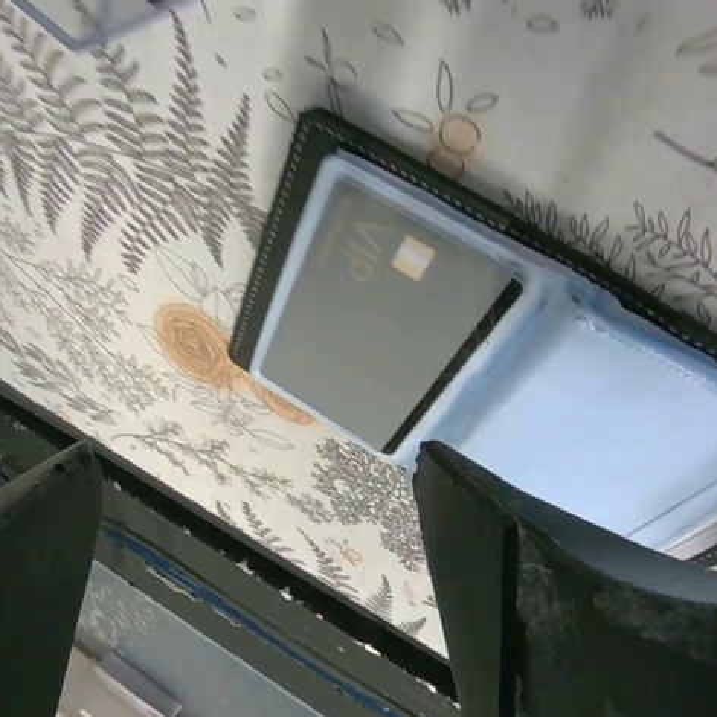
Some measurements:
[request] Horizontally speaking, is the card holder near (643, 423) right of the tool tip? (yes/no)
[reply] Yes.
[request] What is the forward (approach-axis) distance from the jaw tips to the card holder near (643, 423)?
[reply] 1.3 cm.
